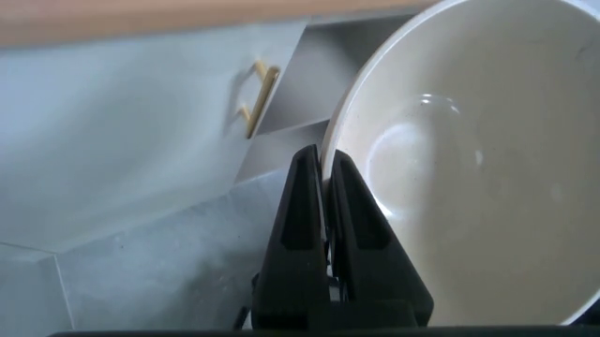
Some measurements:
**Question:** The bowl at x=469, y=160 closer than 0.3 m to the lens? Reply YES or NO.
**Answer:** YES

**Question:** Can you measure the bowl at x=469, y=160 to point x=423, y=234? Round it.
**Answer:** 0.05 m

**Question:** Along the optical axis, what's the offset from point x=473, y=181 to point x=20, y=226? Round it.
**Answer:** 0.25 m

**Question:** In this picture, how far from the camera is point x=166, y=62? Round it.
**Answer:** 0.23 m

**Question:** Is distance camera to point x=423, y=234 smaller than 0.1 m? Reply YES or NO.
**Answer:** NO

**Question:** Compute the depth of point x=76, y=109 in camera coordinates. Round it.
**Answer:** 0.23 m

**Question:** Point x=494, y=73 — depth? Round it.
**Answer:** 0.14 m

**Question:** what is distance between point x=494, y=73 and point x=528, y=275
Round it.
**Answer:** 0.10 m

